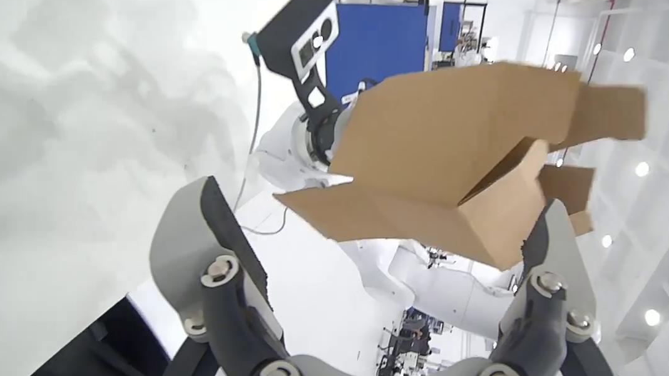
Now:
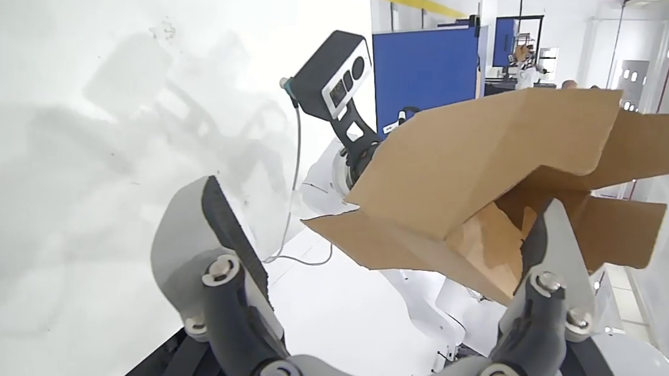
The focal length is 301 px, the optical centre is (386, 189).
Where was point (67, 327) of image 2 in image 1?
out of view
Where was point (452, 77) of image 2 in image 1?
[400, 55]
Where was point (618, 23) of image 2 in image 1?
[553, 18]
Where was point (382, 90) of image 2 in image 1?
[332, 62]
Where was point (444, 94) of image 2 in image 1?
[394, 73]
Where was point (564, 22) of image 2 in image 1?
[505, 13]
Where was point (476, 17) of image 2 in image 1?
out of view
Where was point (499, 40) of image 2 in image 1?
[445, 24]
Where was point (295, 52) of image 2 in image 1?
[246, 13]
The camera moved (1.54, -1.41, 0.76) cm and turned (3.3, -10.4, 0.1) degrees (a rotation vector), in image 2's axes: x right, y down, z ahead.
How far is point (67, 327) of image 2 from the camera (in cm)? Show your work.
Match in image 1: out of view, so can't triangulate
Depth ~ 21.5 cm
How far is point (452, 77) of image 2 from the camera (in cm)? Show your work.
Match in image 1: (400, 55)
Lens distortion: small
Corrected for the turn = (400, 55) rotated by (-3.3, 10.4, -0.1) degrees = (455, 72)
Parallax in y = 72 - 77 = -5 px, too small to triangulate
Depth ~ 106.9 cm
